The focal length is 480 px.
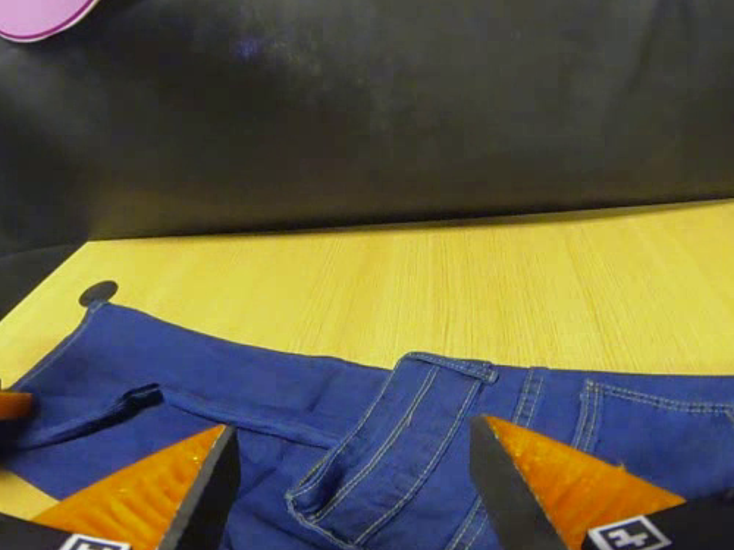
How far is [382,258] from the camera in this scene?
1.806ft

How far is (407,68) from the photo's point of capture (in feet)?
1.50

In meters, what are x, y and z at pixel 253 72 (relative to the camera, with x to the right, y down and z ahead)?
(-0.129, -0.259, 0.479)

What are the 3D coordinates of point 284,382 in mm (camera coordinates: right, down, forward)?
(-68, 103, 383)

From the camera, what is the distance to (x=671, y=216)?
1.706ft

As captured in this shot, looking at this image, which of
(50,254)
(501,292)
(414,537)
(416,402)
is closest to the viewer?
(414,537)

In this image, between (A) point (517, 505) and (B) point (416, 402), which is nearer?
(A) point (517, 505)

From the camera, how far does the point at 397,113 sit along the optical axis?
19.61 inches

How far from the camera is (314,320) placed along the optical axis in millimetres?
472

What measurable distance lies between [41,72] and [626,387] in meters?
0.80

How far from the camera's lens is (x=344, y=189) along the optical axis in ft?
1.90

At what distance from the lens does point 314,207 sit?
0.60 m

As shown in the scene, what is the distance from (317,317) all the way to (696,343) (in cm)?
36.8

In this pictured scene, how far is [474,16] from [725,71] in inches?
13.00

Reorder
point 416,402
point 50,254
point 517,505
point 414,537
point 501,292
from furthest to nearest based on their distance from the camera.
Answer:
point 50,254
point 501,292
point 416,402
point 414,537
point 517,505

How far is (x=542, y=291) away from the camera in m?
0.46

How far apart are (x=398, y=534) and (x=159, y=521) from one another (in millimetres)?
200

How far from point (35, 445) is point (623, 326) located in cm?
53.7

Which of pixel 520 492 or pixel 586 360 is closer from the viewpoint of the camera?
pixel 520 492

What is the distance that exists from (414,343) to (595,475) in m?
0.31

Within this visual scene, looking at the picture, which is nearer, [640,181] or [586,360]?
[586,360]

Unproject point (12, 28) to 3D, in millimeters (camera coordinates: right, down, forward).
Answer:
(-508, -383, 439)

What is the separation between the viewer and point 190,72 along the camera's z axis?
0.48 meters
